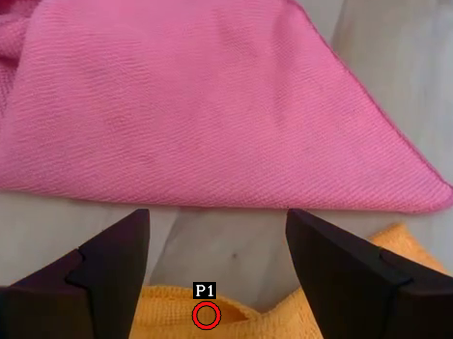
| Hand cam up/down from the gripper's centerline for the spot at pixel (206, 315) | down |
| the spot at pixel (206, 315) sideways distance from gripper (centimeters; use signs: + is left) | 0.5 |
